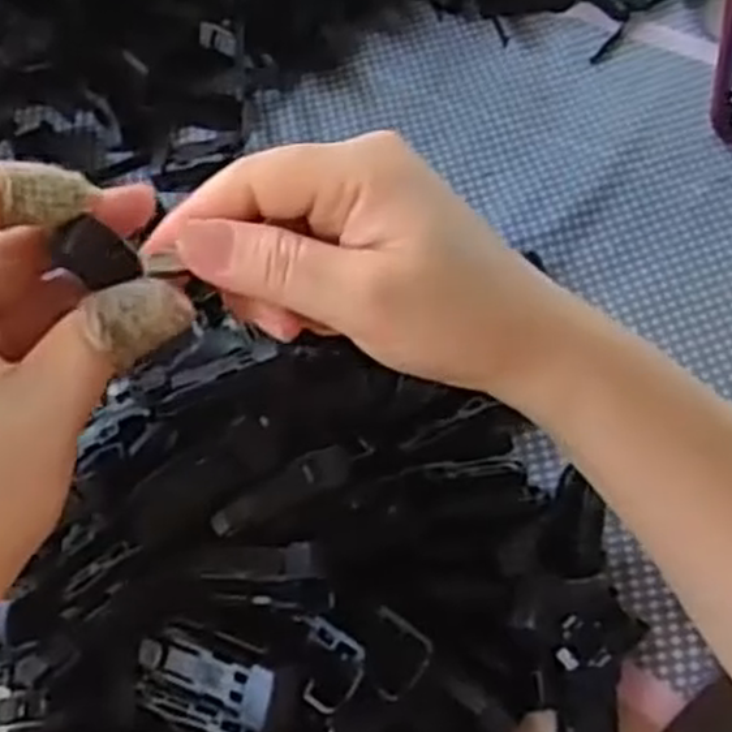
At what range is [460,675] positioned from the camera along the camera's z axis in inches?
12.52

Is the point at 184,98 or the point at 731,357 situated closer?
the point at 731,357

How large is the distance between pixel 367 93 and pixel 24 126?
0.546 feet

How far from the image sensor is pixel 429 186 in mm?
281

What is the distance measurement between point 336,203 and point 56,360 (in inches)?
3.30

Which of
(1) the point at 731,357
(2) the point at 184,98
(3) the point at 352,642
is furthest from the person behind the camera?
(2) the point at 184,98

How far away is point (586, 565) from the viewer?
355 mm

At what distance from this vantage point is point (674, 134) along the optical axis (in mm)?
486

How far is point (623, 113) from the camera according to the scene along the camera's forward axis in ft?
1.62

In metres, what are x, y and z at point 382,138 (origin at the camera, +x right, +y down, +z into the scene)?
(0.005, -0.063, 0.282)

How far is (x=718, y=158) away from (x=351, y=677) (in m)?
0.31

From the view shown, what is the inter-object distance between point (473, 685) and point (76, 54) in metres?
0.34

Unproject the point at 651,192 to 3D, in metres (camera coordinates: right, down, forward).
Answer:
(0.133, -0.081, 0.469)

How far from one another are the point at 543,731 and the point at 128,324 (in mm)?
188

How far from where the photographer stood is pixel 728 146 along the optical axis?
481 mm

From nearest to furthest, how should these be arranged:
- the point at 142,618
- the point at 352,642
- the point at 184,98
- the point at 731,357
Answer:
the point at 352,642 < the point at 142,618 < the point at 731,357 < the point at 184,98

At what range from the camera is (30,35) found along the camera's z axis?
18.21 inches

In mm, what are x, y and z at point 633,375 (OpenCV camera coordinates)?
(77, 3, 295)

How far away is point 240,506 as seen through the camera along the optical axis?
31.4 cm

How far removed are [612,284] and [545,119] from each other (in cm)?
10.2

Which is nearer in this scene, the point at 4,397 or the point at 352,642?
the point at 4,397

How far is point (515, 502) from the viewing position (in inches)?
14.25

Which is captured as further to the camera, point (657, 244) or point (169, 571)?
point (657, 244)
